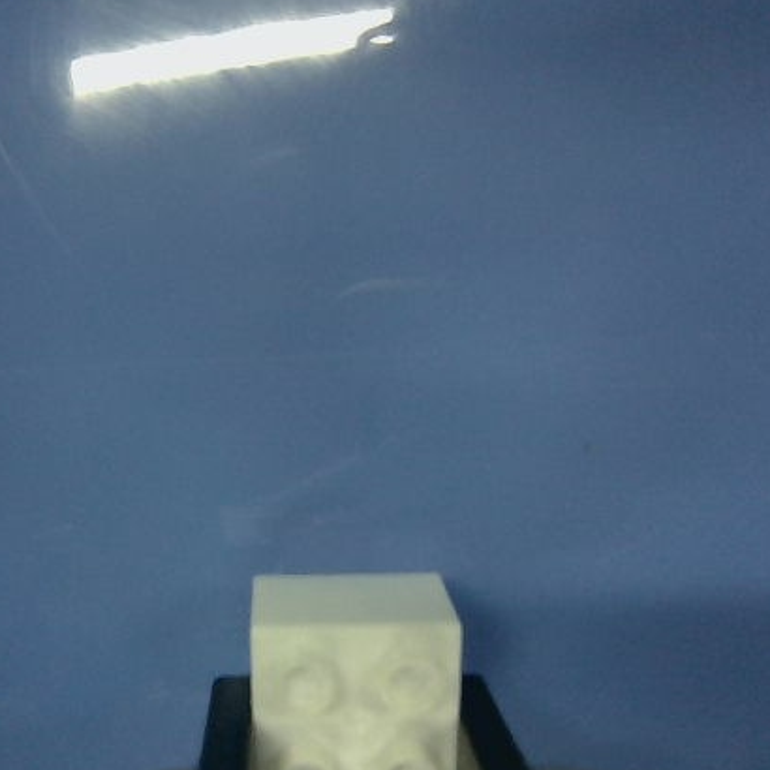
What about the block, within 9 centimeters of the jaw tips? -> yes
